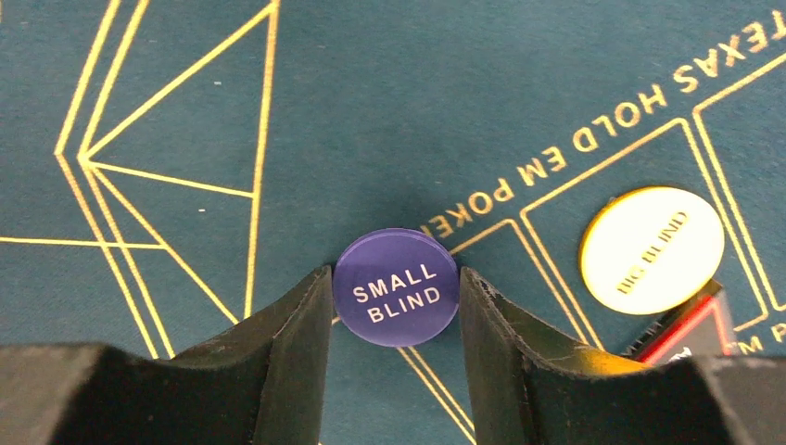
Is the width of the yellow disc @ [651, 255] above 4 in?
No.
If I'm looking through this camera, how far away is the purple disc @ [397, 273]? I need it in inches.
Somewhere near 5.6 in.
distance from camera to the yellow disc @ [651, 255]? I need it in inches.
About 5.6 in.
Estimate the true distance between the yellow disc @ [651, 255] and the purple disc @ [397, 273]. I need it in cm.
Somewhere around 9.0 cm.
